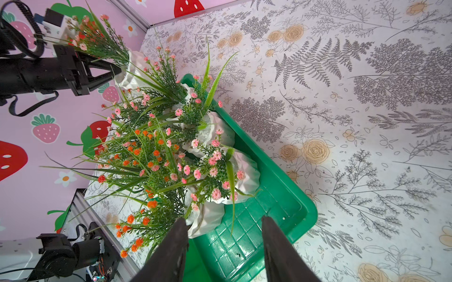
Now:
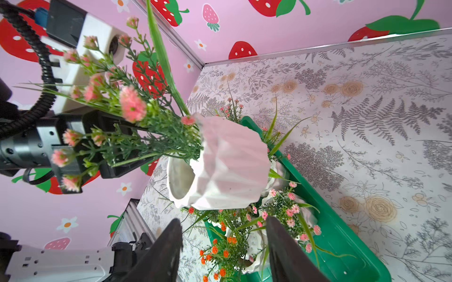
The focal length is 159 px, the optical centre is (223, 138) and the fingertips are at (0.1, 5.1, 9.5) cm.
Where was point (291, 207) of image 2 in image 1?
[212, 154]
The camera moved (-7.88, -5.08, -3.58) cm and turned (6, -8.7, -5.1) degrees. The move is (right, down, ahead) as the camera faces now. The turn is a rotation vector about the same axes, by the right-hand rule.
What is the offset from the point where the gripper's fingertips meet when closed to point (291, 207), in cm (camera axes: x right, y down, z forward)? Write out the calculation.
Same point in image 1: (212, 154)
Lens distortion: small
Without the rotation = (212, 154) rotated by (-6, 8.7, 5.1) degrees = (234, 171)
Shift in x = 234 - 291 = -57 px
Pixels from centre = 234 - 223 = 11 px
Depth = (focal length · move right - pixels from centre · move ahead) / shift = (159 · (-7.88) - 11 · (-3.58)) / (-57) = (-1252.92 - (-39.38)) / (-57) = -1213.54 / (-57) = 21.3 cm
Right of the camera ≈ 9.1 cm
Down from the camera ≈ 8.6 cm
From the fingertips = (right, down, depth) - fingertips = (9.1, 8.6, 21.3) - (0.1, 5.1, 9.5) = (9.0, 3.5, 11.8) cm
Would closing now pinch that exact spot? no
